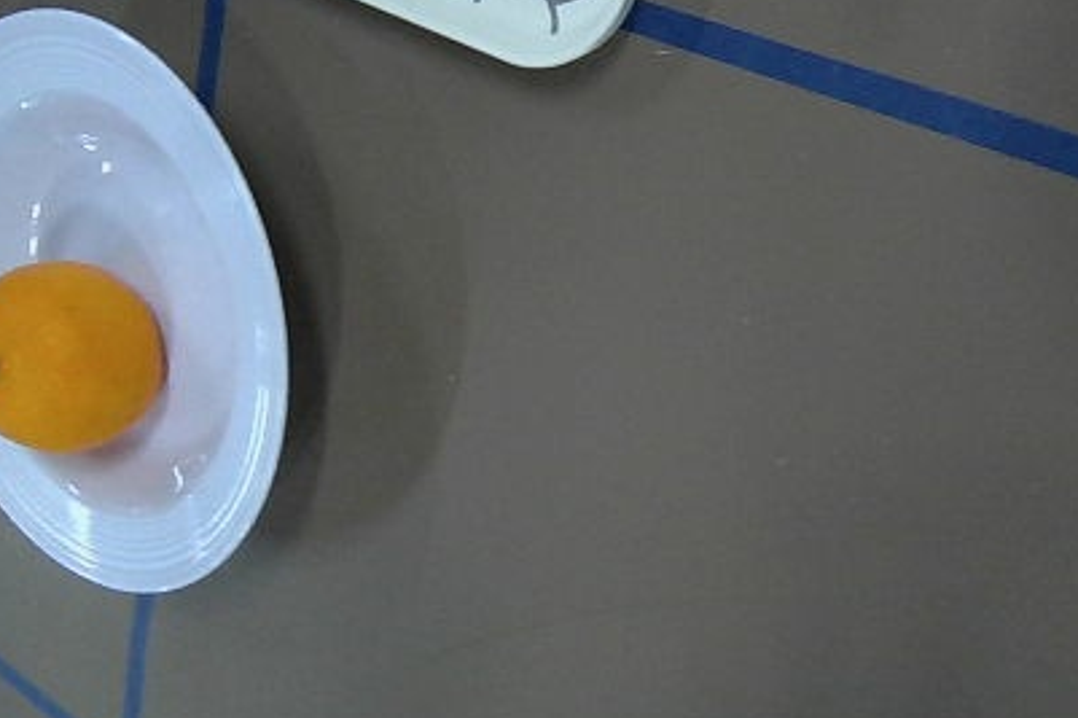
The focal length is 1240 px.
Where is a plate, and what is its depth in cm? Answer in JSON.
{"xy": [60, 149], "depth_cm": 48.2}
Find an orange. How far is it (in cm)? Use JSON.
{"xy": [60, 340], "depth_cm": 44.9}
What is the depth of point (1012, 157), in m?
0.31
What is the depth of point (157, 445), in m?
0.49
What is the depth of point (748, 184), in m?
0.35
